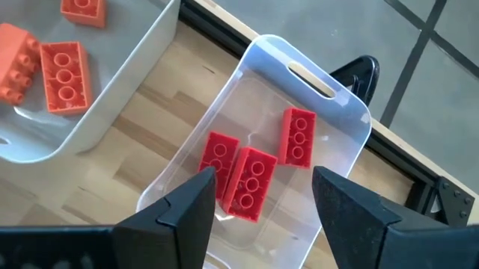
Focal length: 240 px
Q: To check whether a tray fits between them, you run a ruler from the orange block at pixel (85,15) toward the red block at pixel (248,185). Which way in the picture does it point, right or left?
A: right
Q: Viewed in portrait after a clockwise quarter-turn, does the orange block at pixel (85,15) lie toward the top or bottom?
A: top
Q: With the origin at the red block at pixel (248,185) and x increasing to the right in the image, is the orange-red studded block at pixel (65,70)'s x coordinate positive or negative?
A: negative
